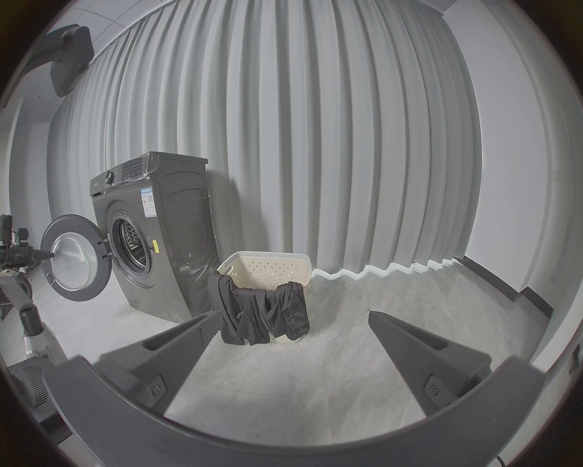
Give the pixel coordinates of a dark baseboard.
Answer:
(504, 285)

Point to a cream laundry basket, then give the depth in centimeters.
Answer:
(267, 270), 79.5 centimeters

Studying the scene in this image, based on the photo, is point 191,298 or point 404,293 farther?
point 404,293

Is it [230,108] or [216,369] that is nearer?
[216,369]

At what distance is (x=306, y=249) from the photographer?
3.517 feet

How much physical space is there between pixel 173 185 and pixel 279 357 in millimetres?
857

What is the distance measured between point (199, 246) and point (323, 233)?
2.542ft

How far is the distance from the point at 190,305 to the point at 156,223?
41.1cm

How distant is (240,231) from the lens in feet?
3.420

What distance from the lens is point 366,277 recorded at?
1.120 meters

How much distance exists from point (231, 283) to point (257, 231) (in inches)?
23.01

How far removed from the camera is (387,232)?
1.056m

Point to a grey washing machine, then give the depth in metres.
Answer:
(164, 236), 0.508 metres

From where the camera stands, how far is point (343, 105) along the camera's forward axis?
0.768m

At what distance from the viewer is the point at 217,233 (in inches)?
39.78

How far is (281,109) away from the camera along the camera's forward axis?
0.791m

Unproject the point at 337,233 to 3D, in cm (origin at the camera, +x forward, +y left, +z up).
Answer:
(104.3, -30.5, 0.0)

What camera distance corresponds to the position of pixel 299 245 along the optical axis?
3.598ft

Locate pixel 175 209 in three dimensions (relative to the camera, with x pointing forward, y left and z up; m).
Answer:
(0.565, 0.491, 0.098)

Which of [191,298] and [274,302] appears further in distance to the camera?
[191,298]
